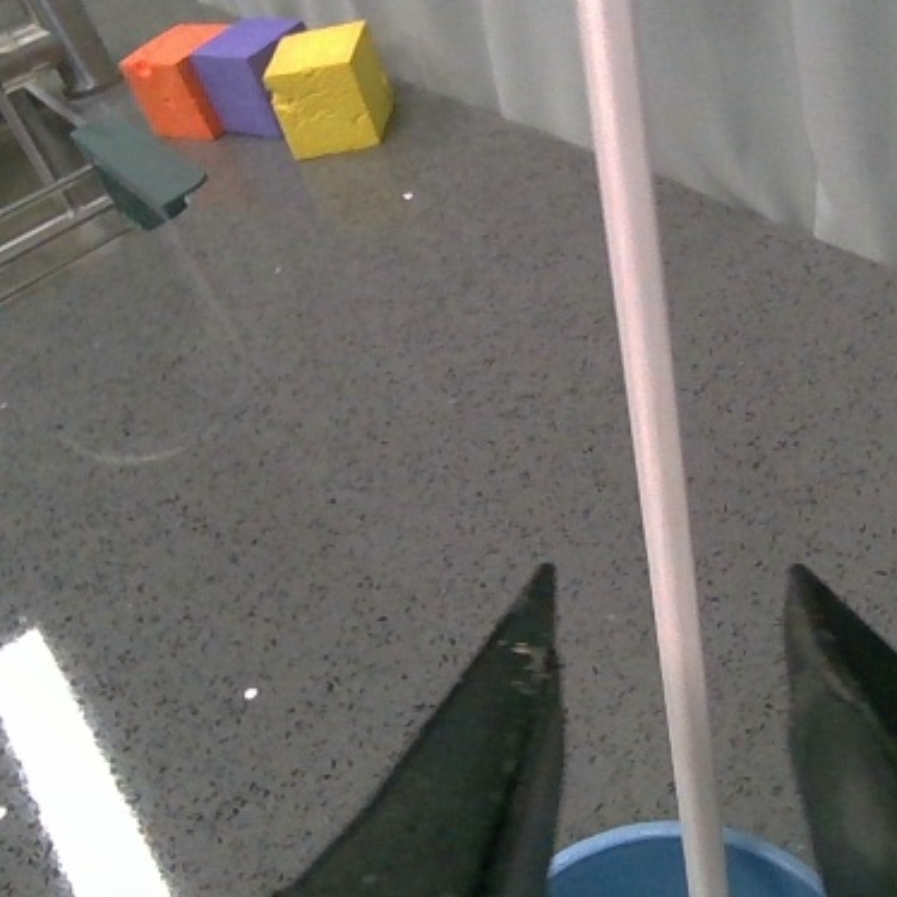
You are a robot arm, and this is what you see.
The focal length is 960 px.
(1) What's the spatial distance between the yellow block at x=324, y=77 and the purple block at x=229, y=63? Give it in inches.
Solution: 3.1
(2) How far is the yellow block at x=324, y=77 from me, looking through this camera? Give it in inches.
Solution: 23.3
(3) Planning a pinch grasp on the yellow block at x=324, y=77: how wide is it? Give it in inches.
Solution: 3.0
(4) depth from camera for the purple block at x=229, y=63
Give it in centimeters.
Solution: 62.3
